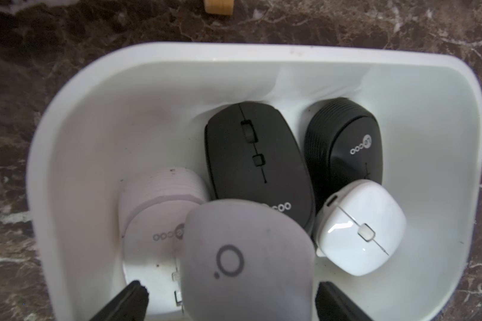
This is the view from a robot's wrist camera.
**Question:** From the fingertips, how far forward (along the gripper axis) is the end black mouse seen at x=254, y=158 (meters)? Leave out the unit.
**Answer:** 0.045

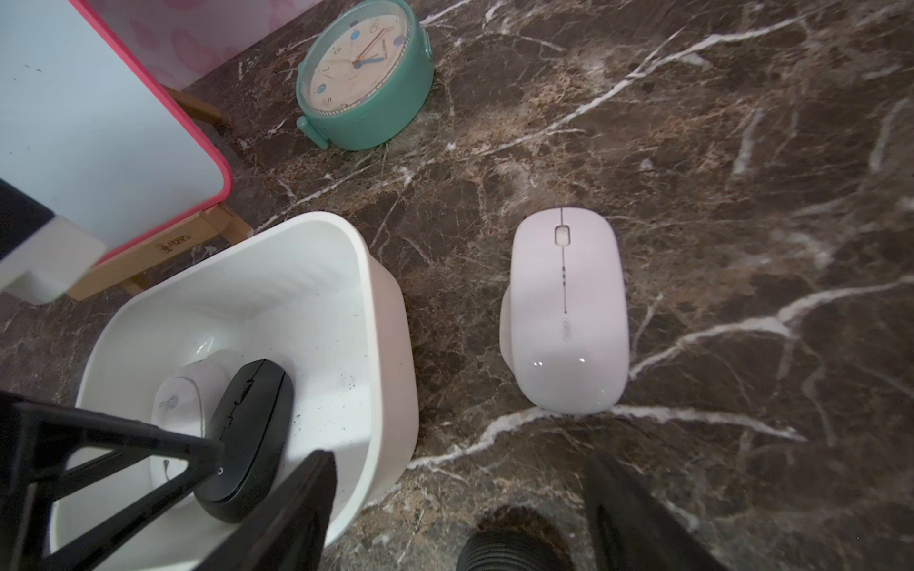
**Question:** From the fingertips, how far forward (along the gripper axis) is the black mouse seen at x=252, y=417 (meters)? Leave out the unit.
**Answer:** 0.092

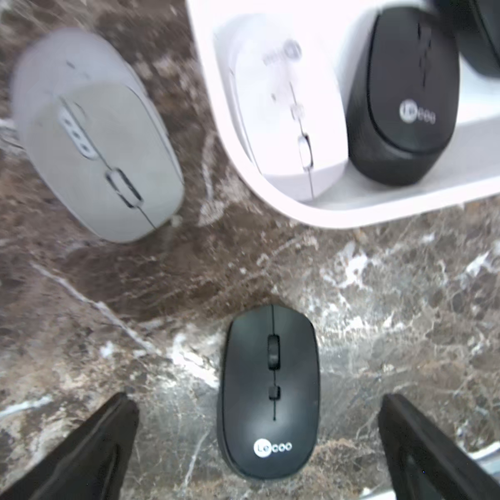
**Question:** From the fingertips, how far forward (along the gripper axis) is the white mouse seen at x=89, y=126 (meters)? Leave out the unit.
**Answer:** 0.073

